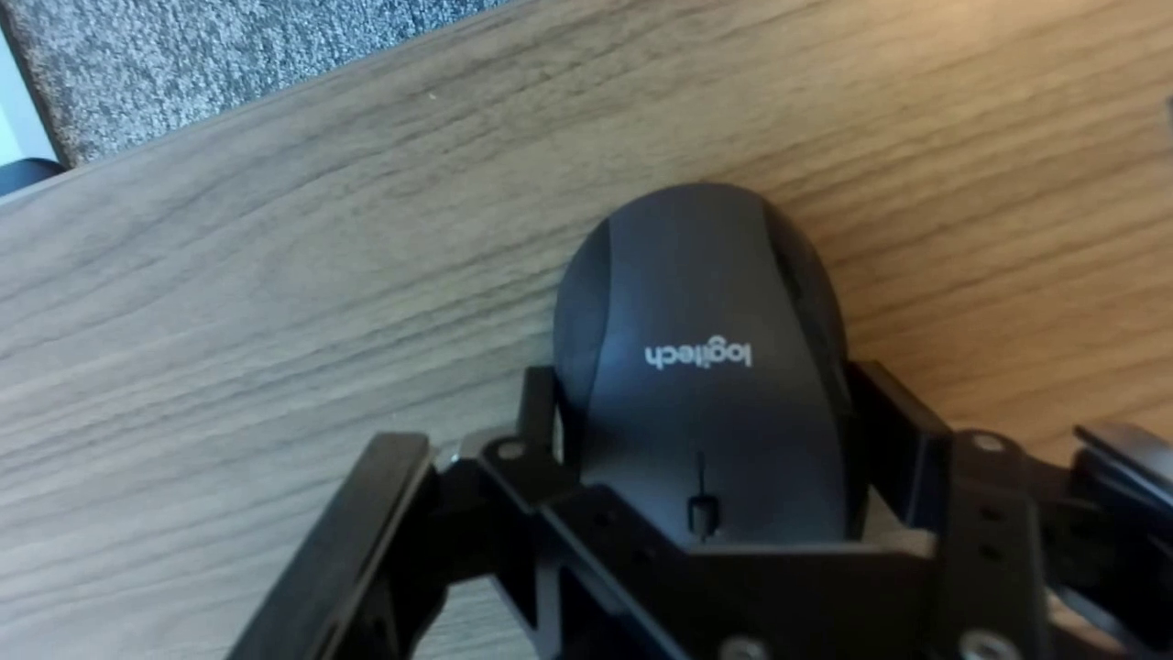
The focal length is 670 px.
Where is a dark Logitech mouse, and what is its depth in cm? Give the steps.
Position in the image: (702, 342)
Opposite edges: (559, 383), (845, 354)
Span in pixels = sqrt((845 - 559)^2 + (383 - 354)^2) = 287 px
Real span: about 5.9 cm
Distance = focal length * real span / span in pixels = 670 * 5.9 / 287 = 13.8 cm
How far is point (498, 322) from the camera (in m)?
0.17
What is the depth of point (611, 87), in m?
0.16
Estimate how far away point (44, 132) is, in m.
0.95
